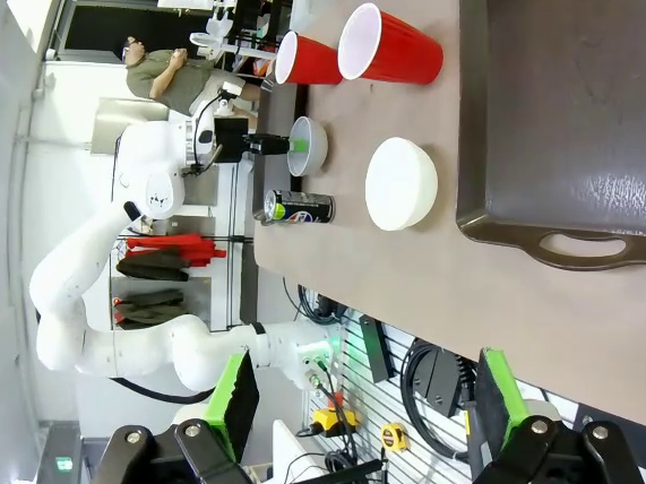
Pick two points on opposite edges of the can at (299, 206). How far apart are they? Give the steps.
True size ≈ 5.1 cm
Edge pixels: (298, 222), (300, 193)
Size in the image = √((300 - 298)² + (222 - 193)²) = 29 px
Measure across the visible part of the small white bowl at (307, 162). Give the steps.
True size ≈ 10.7 cm
Edge pixels: (307, 118), (307, 174)
Size in the image = 174 - 118 = 56 px
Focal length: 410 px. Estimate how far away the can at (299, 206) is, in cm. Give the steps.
Depth = focal length · true size / size in the image = 410 · 5.1 / 29 = 72.1 cm
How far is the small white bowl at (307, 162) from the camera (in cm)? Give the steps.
Depth = focal length · true size / size in the image = 410 · 10.7 / 56 = 78.3 cm
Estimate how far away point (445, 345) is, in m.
0.47
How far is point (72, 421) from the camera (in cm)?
340.0
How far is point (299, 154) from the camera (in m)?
0.77
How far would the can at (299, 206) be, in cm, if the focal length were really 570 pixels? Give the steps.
Depth = focal length · true size / size in the image = 570 · 5.1 / 29 = 100.2 cm
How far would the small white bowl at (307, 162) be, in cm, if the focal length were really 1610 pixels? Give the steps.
Depth = focal length · true size / size in the image = 1610 · 10.7 / 56 = 307.6 cm
